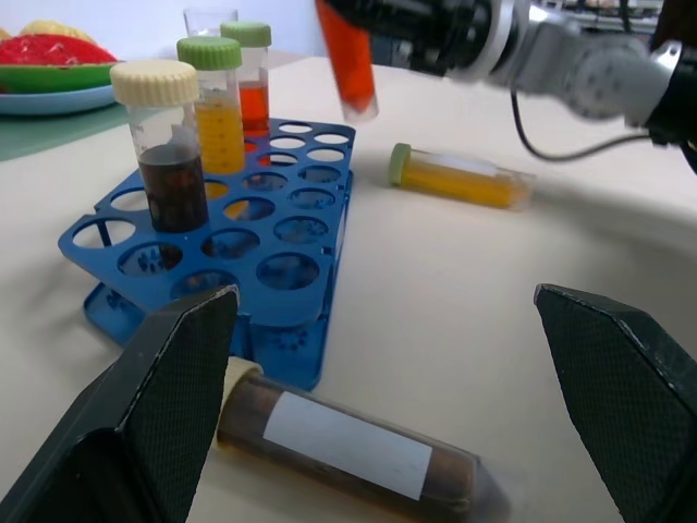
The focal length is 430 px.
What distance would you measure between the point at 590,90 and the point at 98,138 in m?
0.435

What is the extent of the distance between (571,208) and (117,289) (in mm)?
330

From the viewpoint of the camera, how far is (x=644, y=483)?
6.5 centimetres

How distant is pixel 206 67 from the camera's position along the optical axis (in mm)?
230

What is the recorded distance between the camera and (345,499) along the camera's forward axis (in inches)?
6.02

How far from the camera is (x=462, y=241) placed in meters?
0.298

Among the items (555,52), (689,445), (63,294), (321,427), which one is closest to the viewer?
(689,445)

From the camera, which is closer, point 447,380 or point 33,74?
point 447,380

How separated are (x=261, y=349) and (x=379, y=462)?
8.7cm

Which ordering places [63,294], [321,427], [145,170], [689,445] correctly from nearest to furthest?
[689,445] → [321,427] → [145,170] → [63,294]

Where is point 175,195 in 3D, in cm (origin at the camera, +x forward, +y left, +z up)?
(20.1, 8.1, 3.2)

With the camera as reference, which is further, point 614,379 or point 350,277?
point 350,277

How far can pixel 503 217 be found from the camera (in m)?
0.330

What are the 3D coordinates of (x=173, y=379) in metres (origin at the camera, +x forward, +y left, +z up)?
(0.069, 0.028, -0.019)

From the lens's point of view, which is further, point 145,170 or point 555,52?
point 555,52

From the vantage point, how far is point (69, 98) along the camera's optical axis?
0.434 m

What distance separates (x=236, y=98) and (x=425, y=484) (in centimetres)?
22.5

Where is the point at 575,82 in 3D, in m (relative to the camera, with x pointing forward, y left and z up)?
(0.284, -0.152, 0.121)

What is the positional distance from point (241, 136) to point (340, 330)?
13.9 cm

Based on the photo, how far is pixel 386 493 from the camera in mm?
137

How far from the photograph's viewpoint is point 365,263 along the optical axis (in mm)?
273

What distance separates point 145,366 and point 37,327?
195 millimetres

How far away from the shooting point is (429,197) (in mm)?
350
